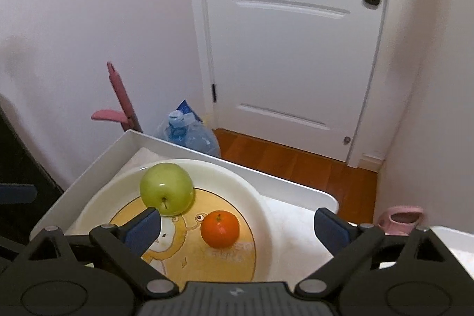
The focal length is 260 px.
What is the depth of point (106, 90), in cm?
78.5
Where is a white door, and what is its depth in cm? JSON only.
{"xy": [295, 57], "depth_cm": 103.9}
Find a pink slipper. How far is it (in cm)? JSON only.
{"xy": [403, 219], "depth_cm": 54.2}
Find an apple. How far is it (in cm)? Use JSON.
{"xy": [166, 187], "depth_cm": 23.4}
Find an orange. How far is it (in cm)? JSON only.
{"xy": [220, 229], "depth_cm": 22.1}
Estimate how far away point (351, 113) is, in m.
1.092
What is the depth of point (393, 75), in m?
0.880
